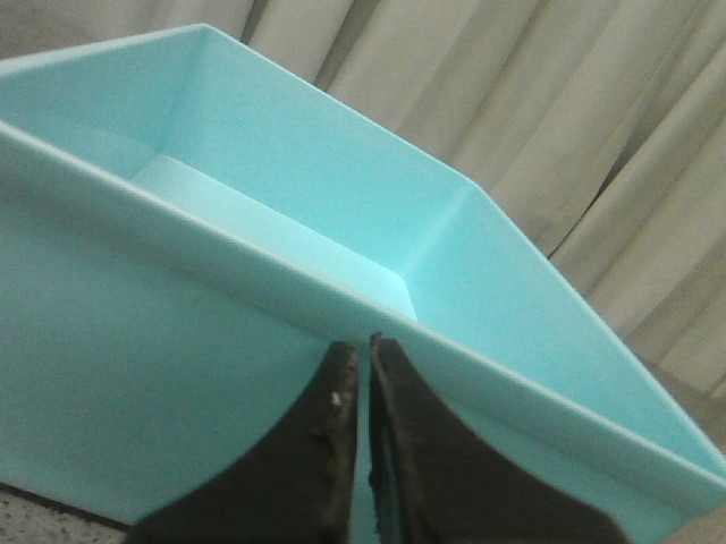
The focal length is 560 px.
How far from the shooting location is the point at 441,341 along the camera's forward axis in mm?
139

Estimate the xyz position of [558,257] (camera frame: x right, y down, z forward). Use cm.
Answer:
(23.7, 1.1, 68.4)

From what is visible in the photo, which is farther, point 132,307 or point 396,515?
point 132,307

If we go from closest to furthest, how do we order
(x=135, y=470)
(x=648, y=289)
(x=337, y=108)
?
(x=135, y=470)
(x=337, y=108)
(x=648, y=289)

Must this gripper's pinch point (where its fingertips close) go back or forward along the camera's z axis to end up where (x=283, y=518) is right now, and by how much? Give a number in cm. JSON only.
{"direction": "back", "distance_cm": 6.3}

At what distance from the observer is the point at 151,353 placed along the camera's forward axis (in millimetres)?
136

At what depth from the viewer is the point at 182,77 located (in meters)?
0.36

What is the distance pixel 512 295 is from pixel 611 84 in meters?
0.38

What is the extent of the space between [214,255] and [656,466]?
138mm

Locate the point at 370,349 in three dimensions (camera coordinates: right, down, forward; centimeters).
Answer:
(0.1, 1.9, 10.6)

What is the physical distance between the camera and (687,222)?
694 mm

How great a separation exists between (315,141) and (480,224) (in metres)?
0.14

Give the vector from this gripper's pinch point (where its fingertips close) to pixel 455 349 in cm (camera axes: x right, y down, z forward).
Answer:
(2.3, -0.8, 2.4)

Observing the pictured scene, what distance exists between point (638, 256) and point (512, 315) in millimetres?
480

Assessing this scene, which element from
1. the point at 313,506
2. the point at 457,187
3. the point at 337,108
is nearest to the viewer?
the point at 313,506

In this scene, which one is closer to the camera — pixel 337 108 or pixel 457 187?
pixel 337 108

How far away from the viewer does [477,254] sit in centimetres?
38.6

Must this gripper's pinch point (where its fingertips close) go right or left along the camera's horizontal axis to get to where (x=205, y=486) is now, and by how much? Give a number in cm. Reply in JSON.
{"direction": "left", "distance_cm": 1.7}

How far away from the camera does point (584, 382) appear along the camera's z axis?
0.818 feet

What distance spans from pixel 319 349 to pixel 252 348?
16mm

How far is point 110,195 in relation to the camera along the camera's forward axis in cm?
11.6

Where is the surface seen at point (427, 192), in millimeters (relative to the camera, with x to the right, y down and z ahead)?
(49, -45, 438)

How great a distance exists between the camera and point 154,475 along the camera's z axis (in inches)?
6.08

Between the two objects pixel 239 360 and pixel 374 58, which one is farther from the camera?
pixel 374 58

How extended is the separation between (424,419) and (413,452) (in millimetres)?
10

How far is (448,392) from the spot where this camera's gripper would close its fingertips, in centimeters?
3.8

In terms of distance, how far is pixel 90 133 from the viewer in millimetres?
225
